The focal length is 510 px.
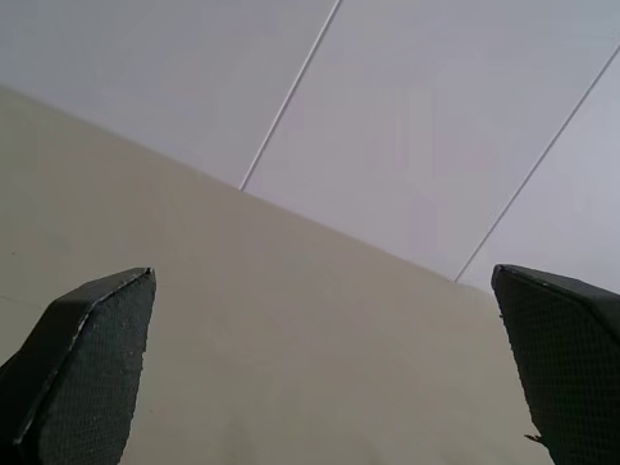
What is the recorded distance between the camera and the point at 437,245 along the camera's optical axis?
2.606 ft

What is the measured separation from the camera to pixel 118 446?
0.270 feet

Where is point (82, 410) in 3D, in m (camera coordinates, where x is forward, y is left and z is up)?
(0.068, 0.031, -0.025)

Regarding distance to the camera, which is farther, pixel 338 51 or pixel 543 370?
pixel 338 51

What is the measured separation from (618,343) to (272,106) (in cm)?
58.5

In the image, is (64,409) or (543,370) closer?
(64,409)

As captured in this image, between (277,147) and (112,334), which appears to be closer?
(112,334)

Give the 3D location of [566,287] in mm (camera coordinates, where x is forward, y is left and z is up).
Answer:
(82, -41, -9)

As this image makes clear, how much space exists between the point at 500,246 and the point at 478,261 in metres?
0.042

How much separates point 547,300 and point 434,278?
714 millimetres

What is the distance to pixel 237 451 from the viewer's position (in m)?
0.250

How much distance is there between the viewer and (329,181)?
2.261 ft

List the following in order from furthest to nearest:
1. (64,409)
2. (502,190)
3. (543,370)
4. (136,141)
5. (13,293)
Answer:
(502,190) > (136,141) > (13,293) > (543,370) > (64,409)

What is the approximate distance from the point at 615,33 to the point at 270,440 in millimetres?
719

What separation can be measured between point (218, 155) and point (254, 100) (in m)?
0.082

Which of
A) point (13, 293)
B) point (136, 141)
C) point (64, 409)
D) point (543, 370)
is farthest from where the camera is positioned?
point (136, 141)

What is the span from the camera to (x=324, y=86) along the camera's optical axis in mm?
627

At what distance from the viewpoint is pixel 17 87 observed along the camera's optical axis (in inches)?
21.66

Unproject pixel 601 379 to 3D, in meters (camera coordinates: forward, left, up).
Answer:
(0.072, -0.041, -0.021)

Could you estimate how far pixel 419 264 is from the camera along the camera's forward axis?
80.1 cm

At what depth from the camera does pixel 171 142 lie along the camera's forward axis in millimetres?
611

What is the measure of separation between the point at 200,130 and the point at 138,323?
1.791 ft

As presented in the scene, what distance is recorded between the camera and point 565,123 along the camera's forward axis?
2.455 feet
